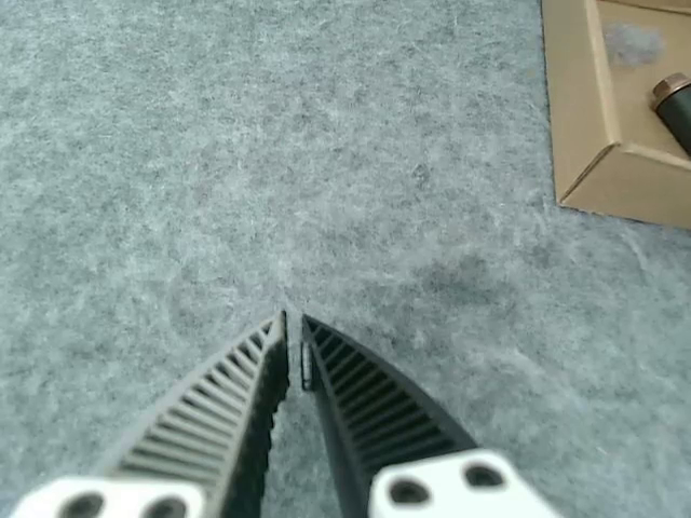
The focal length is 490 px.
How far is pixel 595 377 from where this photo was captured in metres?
0.175

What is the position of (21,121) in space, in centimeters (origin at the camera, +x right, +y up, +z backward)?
(-14.1, 6.1, -21.4)

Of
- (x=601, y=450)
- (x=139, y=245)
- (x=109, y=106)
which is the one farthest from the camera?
(x=109, y=106)

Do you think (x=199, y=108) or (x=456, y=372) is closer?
(x=456, y=372)

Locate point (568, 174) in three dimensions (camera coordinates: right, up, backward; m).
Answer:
(0.090, 0.034, -0.195)

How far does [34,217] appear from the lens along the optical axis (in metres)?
0.191

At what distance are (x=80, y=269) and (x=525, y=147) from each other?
0.193 m

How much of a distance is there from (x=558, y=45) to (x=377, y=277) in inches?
5.52

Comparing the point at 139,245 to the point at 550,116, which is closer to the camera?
the point at 139,245

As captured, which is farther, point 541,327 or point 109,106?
point 109,106

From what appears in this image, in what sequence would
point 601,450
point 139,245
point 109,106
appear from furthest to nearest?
point 109,106 → point 139,245 → point 601,450

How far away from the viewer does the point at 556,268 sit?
19.4 centimetres

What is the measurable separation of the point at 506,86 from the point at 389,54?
0.060m

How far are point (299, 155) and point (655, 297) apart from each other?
154 mm

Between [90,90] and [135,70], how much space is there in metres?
0.022

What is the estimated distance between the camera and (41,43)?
237 mm

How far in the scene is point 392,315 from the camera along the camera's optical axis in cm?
18.0

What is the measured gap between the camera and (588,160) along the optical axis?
0.180 m

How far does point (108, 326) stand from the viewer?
17.3 cm

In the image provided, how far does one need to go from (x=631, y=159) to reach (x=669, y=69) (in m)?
0.121

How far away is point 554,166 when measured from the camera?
8.22 inches

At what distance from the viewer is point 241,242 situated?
191 mm

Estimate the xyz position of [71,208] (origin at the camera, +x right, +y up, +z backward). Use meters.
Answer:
(-0.107, 0.020, -0.194)
